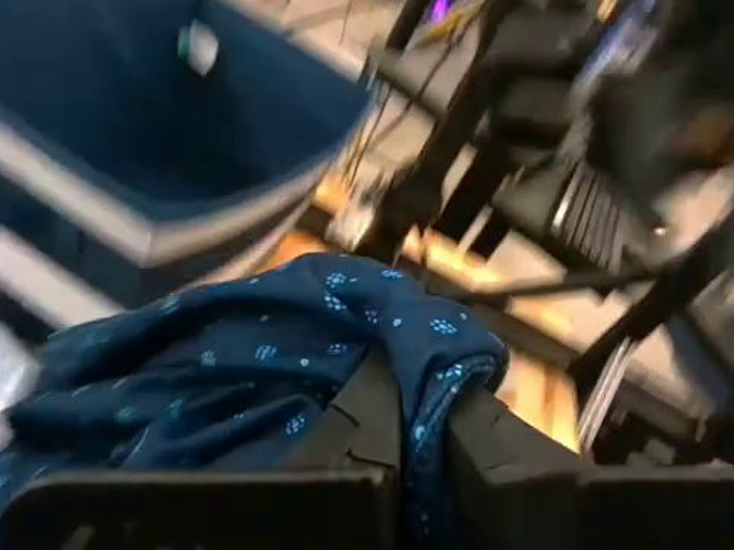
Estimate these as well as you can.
- How far does the camera sit from the navy dotted garment seen at (433, 401)? Round it.
- about 8 cm
- Give the depth of pixel (656, 294) relative to the camera. Round it.
- about 63 cm
- Depth of pixel (295, 162) from the viewer? Round it.
- about 64 cm
- In terms of distance from the camera, does pixel (213, 440) exceed pixel (28, 226)?
- nope
- Does pixel (457, 51) lie farther from the camera than pixel (653, 118)?
- yep
- How far back from the lens is pixel (340, 239)? Round it.
- about 76 cm
